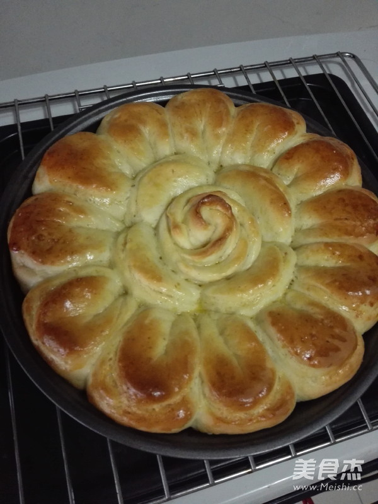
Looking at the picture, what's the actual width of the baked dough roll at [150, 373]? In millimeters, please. About 64 mm.
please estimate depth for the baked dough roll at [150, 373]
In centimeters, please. About 43.8 cm.
